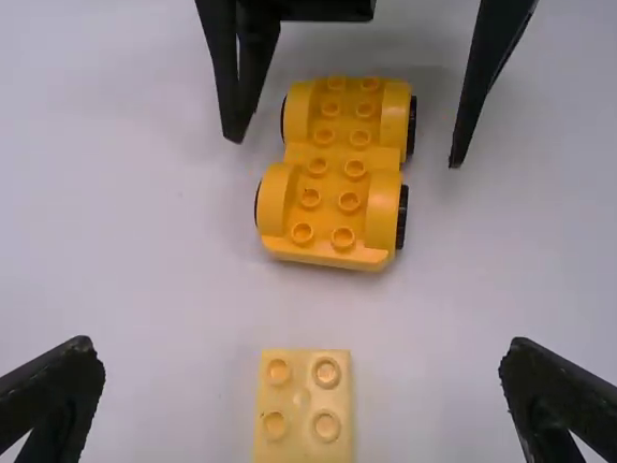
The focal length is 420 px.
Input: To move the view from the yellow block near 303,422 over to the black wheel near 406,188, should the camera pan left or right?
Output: right
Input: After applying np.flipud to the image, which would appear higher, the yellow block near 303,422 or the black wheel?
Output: the yellow block
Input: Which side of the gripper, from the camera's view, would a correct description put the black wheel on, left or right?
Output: right
